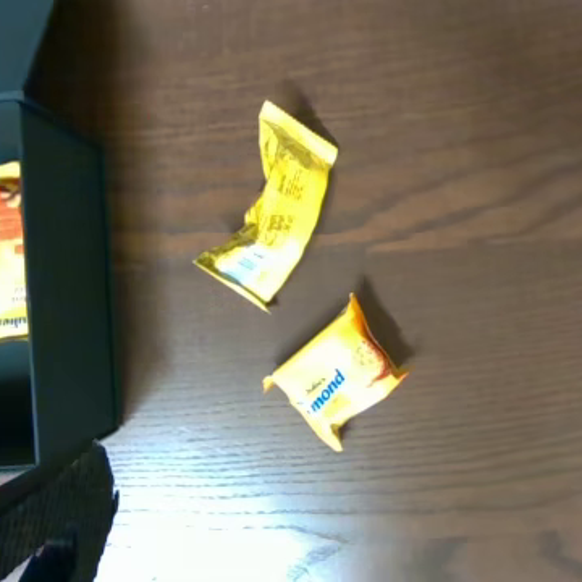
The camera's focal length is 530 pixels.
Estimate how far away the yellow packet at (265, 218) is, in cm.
31.6
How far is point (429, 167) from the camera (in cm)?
33.0
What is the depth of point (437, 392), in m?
0.327
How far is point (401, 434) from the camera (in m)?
0.327
